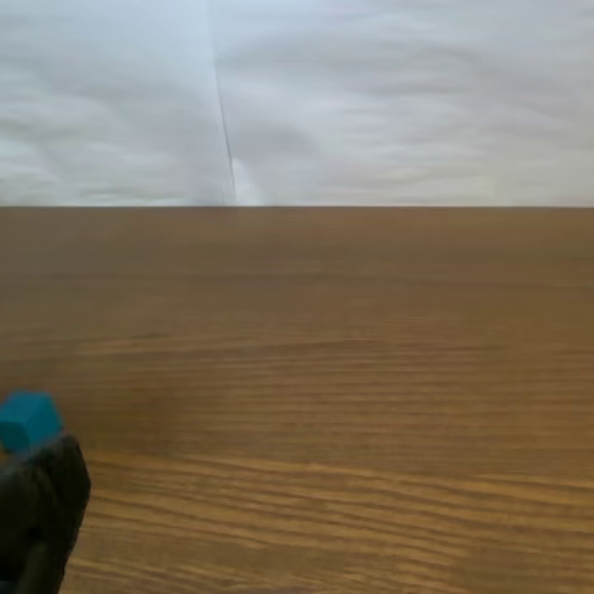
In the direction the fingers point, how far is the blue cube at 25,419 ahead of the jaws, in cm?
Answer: 18.1 centimeters.
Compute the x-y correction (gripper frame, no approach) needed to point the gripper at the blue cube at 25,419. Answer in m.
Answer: It's 0.198 meters left and 0.147 meters down.
